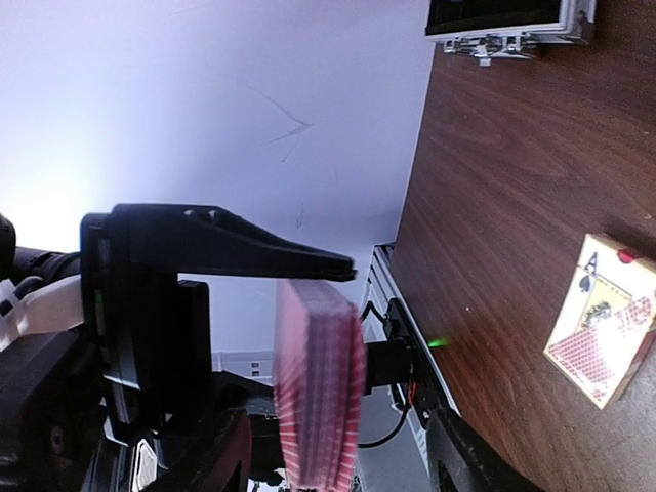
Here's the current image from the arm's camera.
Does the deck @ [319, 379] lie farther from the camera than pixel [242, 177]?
No
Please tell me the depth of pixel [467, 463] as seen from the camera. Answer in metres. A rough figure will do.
Depth: 0.06 metres.
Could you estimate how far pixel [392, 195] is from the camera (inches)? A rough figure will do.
Pixel [392, 195] sits about 22 inches away.
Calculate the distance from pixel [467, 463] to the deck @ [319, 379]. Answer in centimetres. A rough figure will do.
Estimated: 4 centimetres.
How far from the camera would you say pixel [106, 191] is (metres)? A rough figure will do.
0.47 metres, roughly.
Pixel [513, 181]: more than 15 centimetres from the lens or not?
Yes
